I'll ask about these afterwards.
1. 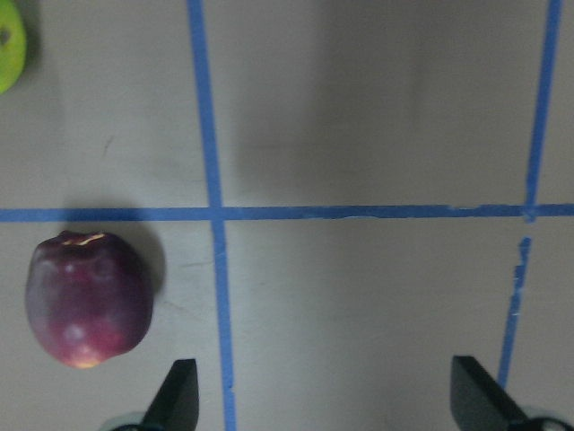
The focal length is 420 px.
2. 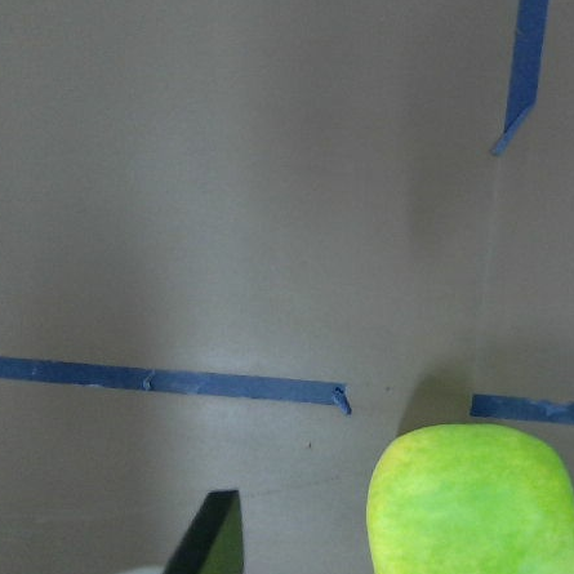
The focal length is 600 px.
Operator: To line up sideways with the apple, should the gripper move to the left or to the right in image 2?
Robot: Right.
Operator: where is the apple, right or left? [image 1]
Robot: Left.
